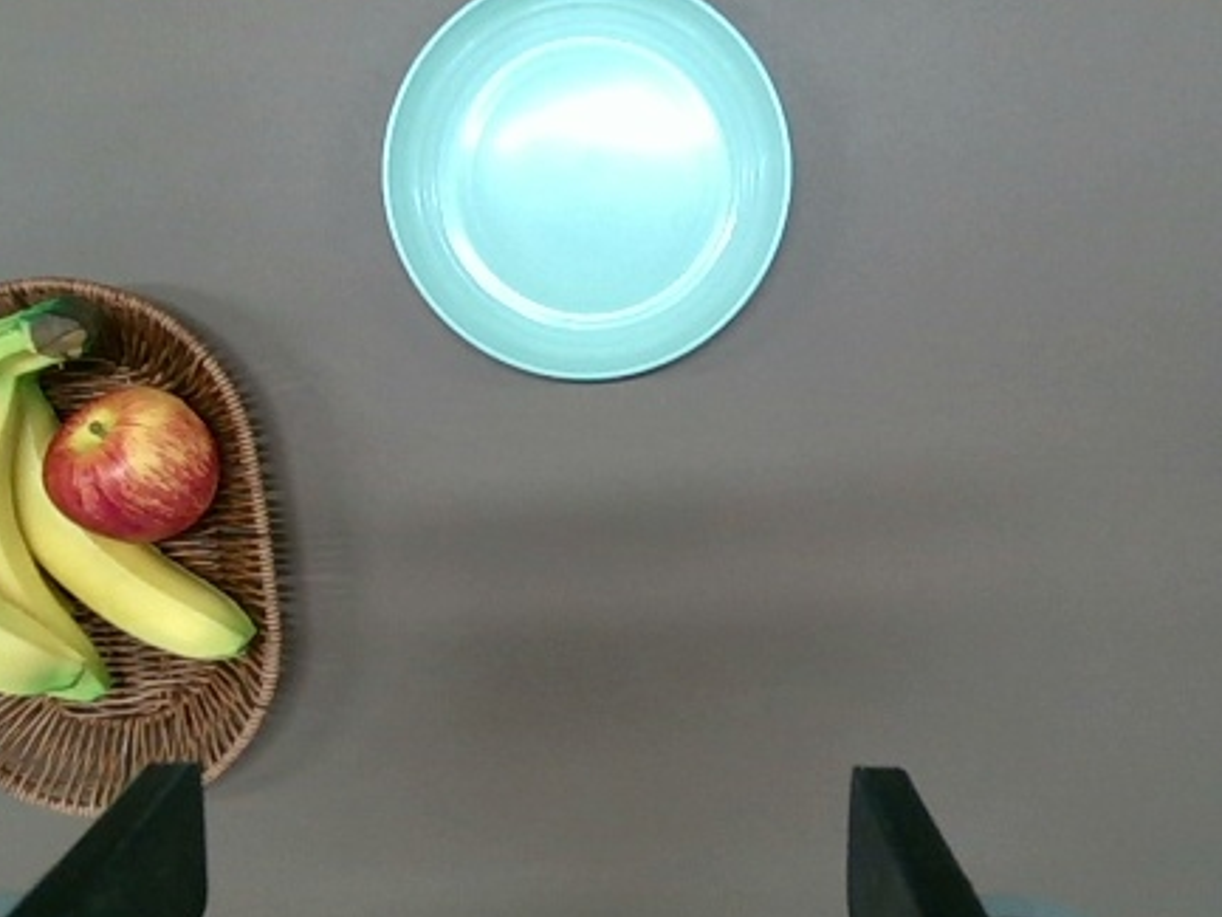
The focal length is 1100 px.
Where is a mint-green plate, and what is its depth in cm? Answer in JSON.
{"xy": [585, 153], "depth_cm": 54.2}
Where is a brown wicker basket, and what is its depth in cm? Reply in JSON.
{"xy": [66, 757], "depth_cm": 57.5}
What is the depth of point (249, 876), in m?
0.600
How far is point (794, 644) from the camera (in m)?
0.572
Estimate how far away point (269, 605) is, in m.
0.555
